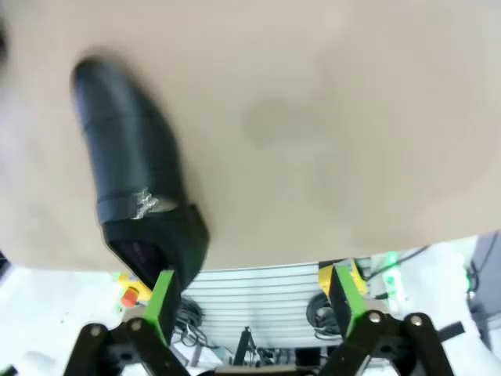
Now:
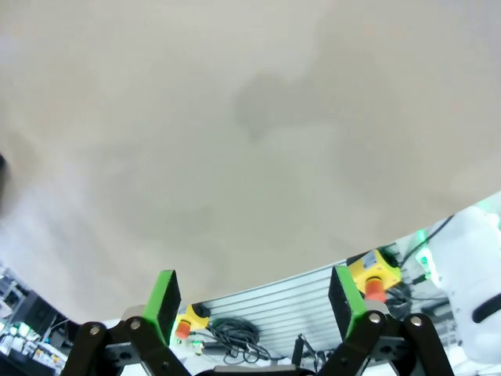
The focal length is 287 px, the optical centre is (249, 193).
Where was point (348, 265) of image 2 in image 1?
[320, 268]
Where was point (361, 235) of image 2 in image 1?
[368, 239]
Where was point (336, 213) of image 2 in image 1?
[357, 213]
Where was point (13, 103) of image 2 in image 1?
out of view
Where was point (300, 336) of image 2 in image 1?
[247, 328]
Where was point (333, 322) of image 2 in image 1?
[279, 321]
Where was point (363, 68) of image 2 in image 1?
[433, 96]
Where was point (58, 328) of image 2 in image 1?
out of view
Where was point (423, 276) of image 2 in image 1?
[385, 294]
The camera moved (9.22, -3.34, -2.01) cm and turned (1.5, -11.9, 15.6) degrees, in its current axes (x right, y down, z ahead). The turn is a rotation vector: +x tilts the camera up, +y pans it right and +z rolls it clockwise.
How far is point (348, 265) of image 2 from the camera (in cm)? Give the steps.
Match in image 1: (320, 268)
Lens distortion: too large to triangulate
Estimated depth: about 51.0 cm
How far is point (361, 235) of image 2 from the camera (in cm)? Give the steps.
Match in image 1: (368, 239)
Lens distortion: too large to triangulate
Estimated depth: about 30.9 cm
